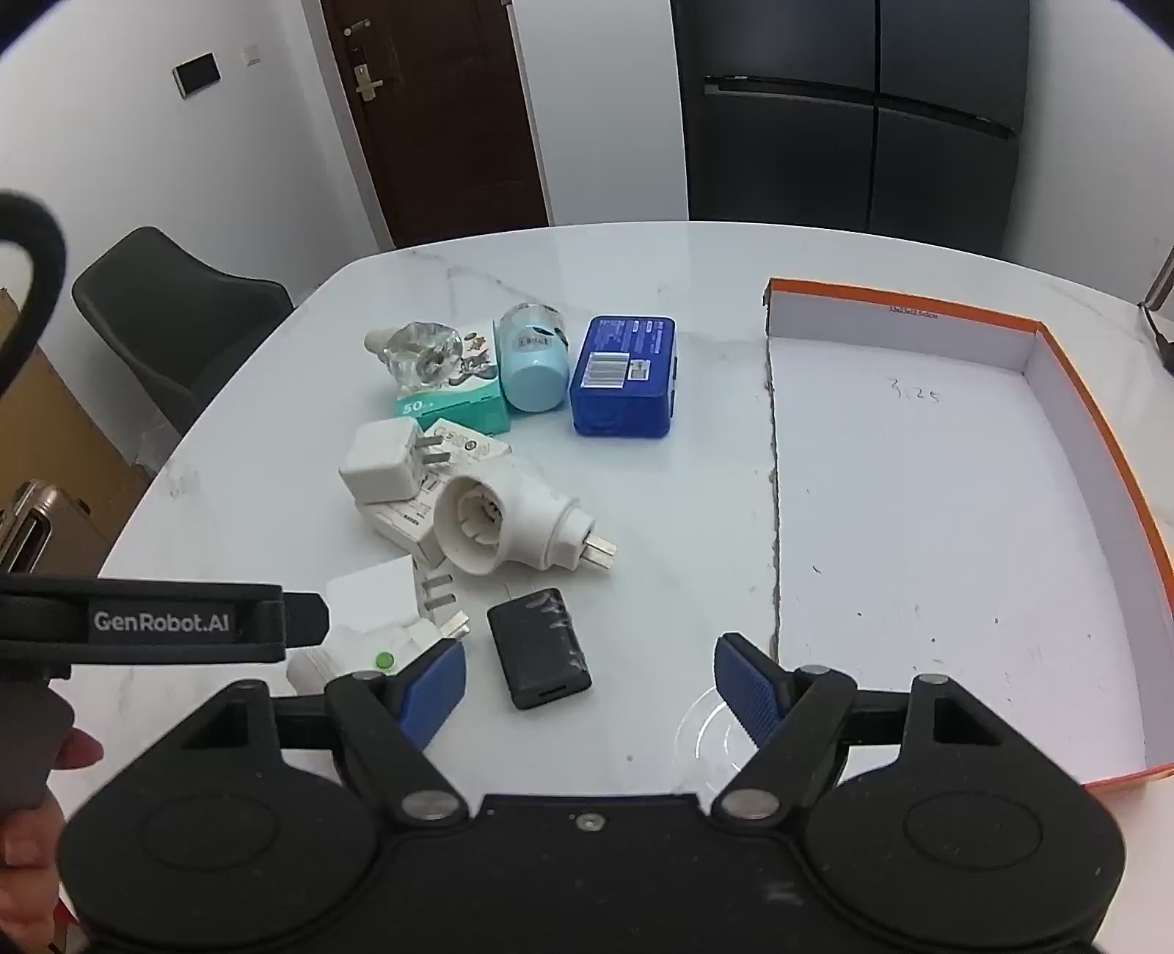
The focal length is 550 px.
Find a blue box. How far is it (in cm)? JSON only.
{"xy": [625, 372], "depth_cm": 31.8}
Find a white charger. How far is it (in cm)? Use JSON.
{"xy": [495, 511], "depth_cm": 25.9}
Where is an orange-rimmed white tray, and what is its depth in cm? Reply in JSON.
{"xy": [968, 525], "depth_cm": 25.3}
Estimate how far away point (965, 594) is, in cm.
22.8
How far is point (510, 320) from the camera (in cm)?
35.0
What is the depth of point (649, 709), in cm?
22.4
